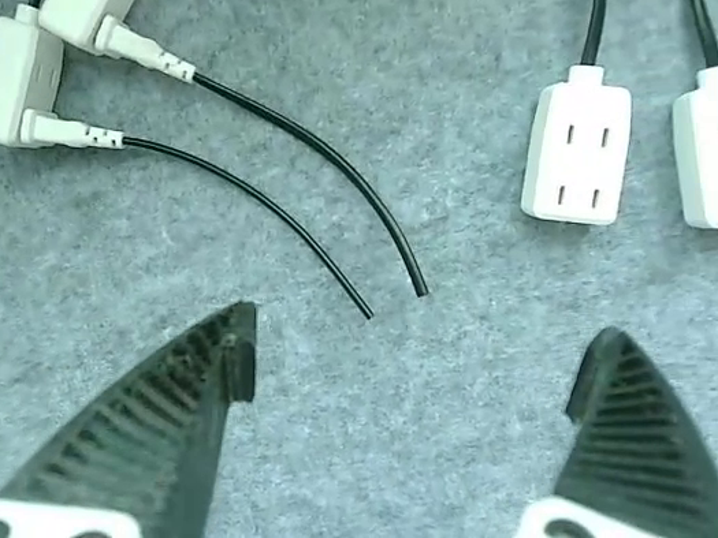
Along its longest axis, the white outlet socket measures 2.2 inches.
The camera depth at the white outlet socket is 8.7 inches.
